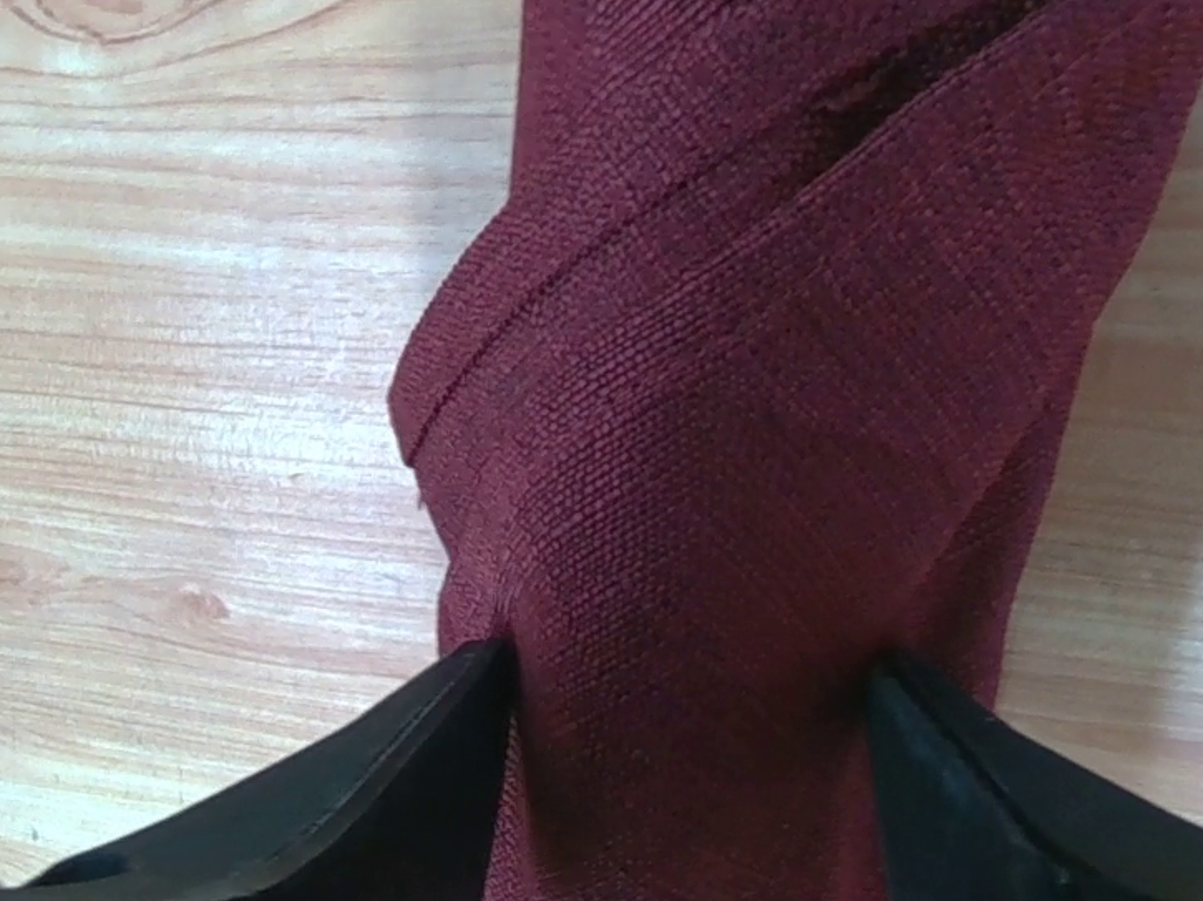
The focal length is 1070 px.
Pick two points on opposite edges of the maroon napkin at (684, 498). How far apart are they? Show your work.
Physical size ≈ 8.3 cm
Opposite edges: (394, 415), (1011, 593)
Size in pixels = √((1011 − 394)² + (593 − 415)²) = 642 px
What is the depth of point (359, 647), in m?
0.182
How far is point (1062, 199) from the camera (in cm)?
10.8
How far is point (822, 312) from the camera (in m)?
0.111
